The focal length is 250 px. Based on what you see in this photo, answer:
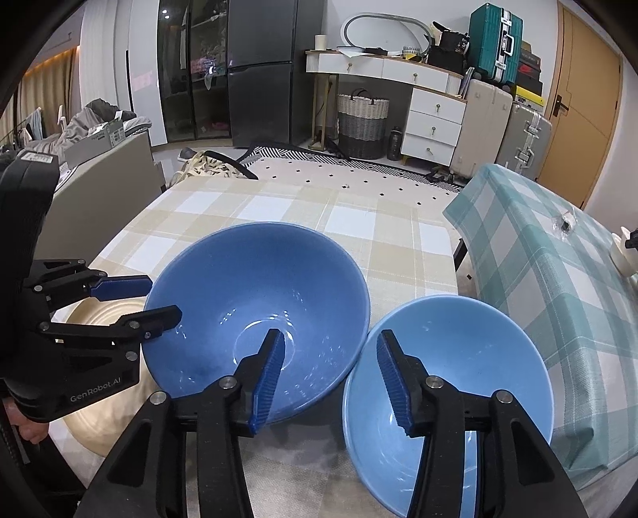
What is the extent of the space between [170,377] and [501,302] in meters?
0.438

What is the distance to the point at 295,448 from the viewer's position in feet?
0.547

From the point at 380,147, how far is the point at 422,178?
0.375m

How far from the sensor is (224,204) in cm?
40.0

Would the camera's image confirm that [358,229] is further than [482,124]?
No

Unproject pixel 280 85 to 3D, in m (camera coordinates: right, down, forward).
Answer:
(-0.314, -1.201, 1.179)

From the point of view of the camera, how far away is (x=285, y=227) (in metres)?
0.213

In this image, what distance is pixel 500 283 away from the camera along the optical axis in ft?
1.140

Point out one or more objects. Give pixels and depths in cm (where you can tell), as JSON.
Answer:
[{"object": "teal checked cloth", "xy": [558, 254]}, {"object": "beige ribbed plate", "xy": [100, 318]}, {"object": "lighter blue bowl", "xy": [475, 355], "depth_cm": 17.8}, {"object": "large dark blue bowl", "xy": [255, 303], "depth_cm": 22.9}]

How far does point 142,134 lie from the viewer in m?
0.414

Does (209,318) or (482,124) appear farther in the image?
(482,124)

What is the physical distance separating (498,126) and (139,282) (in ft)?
5.729

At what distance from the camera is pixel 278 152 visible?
4.824 feet

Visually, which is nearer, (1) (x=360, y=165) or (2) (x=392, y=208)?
(2) (x=392, y=208)

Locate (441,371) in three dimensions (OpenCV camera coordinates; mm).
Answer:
(98, 85, 189)

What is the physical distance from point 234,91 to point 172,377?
1843 millimetres

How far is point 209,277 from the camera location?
20.6 cm

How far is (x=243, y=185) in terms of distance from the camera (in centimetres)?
44.8
